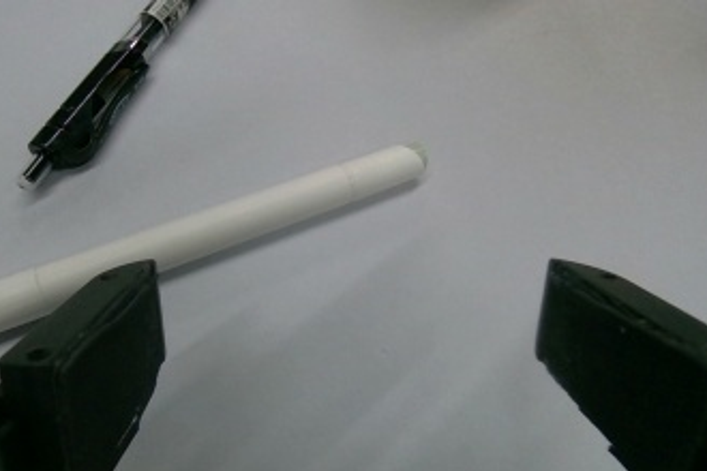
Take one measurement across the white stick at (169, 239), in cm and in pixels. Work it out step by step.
Real span ≈ 1.1 cm
Edges: (164, 225), (178, 264)
Apparent span = √((178 - 164)² + (264 - 225)²) = 41 px
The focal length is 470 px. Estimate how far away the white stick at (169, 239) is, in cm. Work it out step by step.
Distance = focal length × real span / apparent span = 470 × 1.1 / 41 = 12.6 cm
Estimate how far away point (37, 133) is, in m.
0.139
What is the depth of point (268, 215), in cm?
13.8
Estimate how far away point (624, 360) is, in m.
0.072
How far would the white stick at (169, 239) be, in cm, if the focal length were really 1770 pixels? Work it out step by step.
Distance = focal length × real span / apparent span = 1770 × 1.1 / 41 = 47.5 cm
